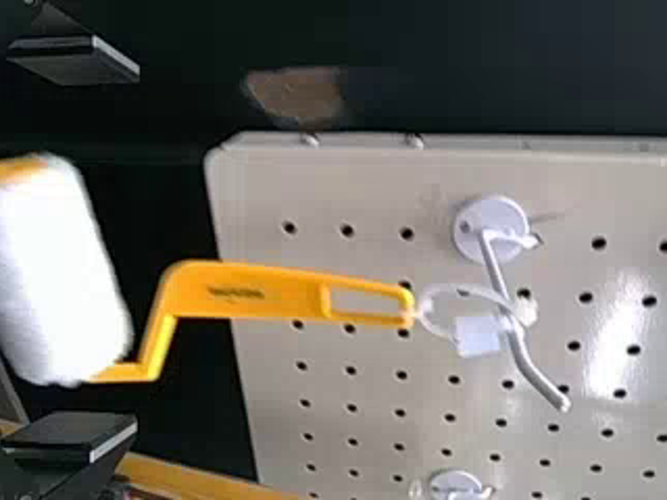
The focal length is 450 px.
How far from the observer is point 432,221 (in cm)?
20.9

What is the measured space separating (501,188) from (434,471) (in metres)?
0.189

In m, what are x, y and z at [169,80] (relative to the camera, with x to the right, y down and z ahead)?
(-0.091, -0.095, 0.256)

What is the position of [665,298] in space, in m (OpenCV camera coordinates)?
(0.156, 0.023, 0.203)

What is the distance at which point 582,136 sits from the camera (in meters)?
0.215

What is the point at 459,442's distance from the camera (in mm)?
268

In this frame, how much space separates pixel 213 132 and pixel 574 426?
0.868 ft

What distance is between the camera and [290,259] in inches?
9.20

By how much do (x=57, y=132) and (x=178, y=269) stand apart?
7.24 inches

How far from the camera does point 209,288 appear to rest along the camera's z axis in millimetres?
170

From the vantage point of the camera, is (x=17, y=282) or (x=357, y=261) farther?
(x=357, y=261)

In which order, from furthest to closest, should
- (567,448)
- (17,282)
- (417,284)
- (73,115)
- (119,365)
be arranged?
1. (73,115)
2. (567,448)
3. (417,284)
4. (119,365)
5. (17,282)

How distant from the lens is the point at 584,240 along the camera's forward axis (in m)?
0.199

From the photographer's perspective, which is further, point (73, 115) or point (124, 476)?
point (73, 115)

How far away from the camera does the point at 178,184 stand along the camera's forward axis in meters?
0.255

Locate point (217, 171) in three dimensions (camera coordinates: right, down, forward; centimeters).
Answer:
(-5.5, -3.8, 22.1)

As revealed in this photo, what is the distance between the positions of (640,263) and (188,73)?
0.249m

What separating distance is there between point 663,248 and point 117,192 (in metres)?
0.289

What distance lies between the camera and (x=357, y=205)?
0.213 m

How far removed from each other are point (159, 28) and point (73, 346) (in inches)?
6.76

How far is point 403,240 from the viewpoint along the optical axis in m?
0.217

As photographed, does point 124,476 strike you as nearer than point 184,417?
Yes

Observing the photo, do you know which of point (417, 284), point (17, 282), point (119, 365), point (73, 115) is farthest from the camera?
point (73, 115)
